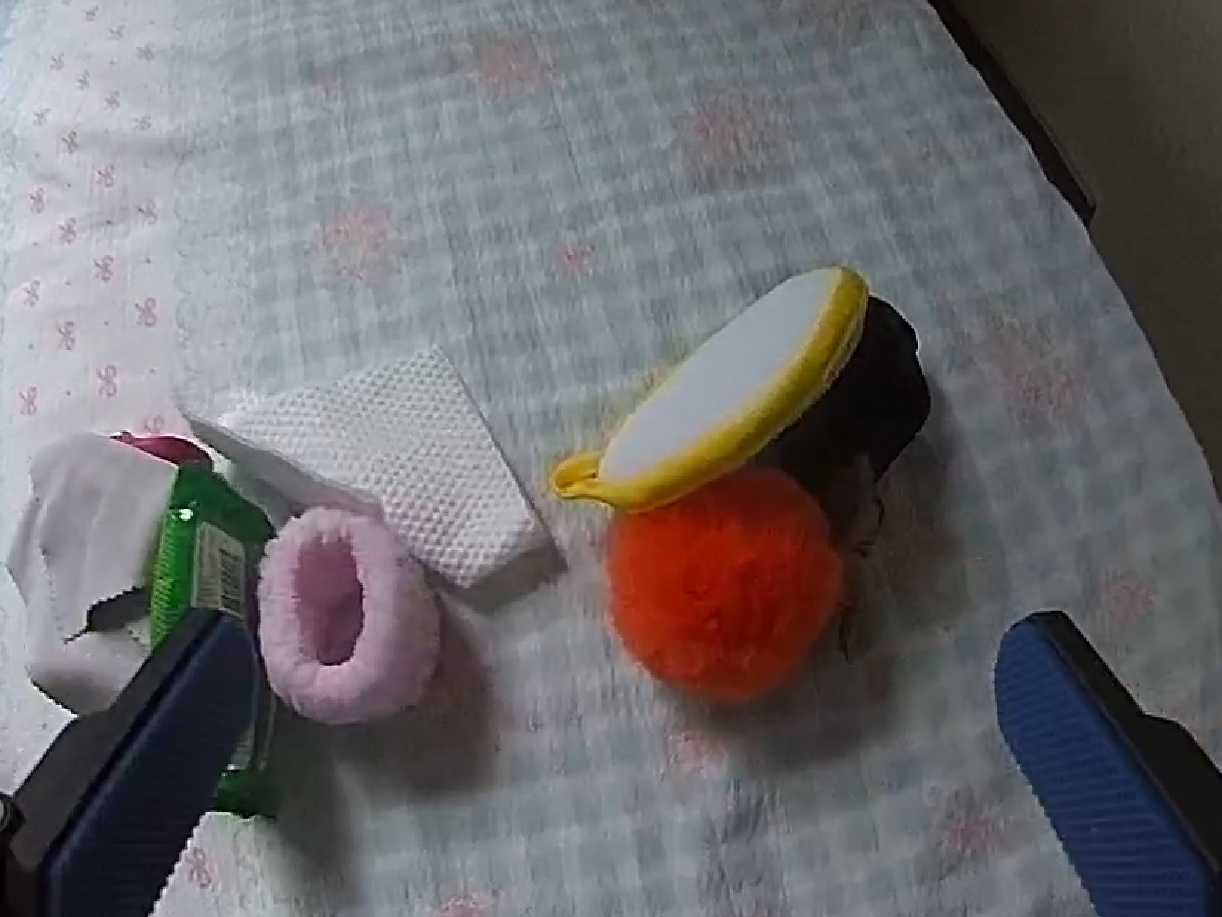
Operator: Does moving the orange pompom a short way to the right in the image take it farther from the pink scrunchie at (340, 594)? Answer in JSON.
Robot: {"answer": "yes"}
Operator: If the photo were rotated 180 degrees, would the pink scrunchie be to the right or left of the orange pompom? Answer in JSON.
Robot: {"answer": "right"}
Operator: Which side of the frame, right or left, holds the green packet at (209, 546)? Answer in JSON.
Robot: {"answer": "left"}
